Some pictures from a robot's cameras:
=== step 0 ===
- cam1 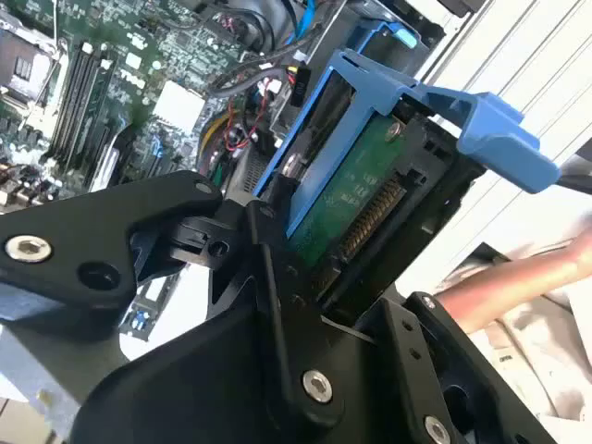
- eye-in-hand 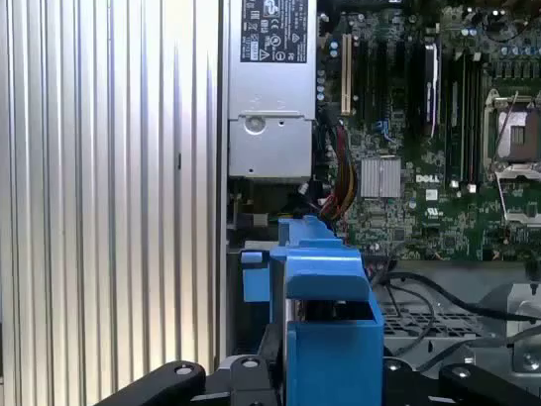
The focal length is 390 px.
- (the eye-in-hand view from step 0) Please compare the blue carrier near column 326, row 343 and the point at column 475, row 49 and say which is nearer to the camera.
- The blue carrier near column 326, row 343.
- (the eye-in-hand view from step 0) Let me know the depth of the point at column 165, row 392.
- It's about 9.1 centimetres away.
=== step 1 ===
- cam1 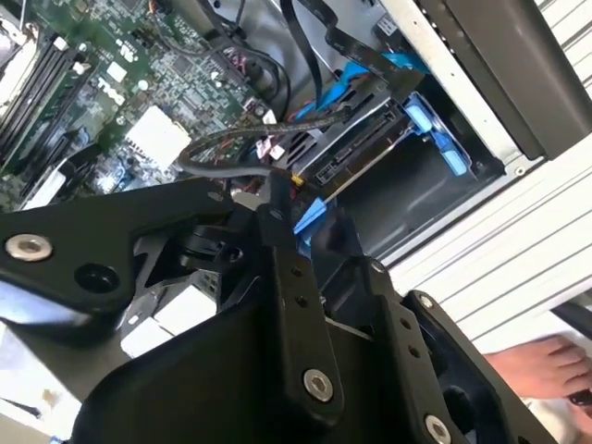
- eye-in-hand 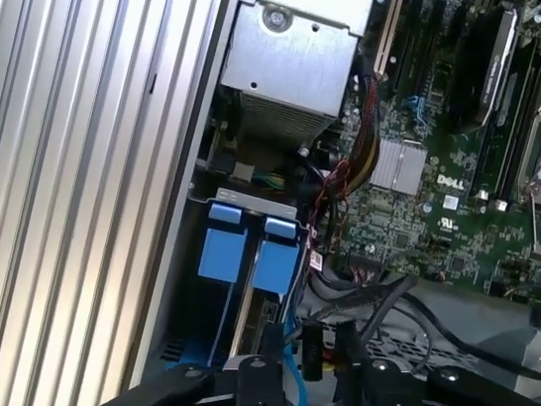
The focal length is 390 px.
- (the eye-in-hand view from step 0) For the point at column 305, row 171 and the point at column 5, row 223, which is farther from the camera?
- The point at column 5, row 223, it's more distant.
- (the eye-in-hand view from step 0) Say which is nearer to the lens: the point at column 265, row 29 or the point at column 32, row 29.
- Closer: the point at column 265, row 29
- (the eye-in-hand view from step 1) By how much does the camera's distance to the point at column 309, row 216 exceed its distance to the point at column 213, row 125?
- It's 7.5 centimetres deeper.
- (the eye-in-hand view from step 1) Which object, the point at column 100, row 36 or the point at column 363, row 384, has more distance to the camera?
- The point at column 100, row 36 is the more distant one.
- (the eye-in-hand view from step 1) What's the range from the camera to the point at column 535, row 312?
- Around 37.5 centimetres.
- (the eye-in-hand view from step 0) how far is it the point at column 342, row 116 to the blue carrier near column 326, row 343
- 37.6 centimetres
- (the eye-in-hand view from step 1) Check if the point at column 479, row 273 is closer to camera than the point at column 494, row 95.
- No.
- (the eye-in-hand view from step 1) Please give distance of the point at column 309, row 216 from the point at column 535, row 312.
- Looks like 26.2 centimetres.
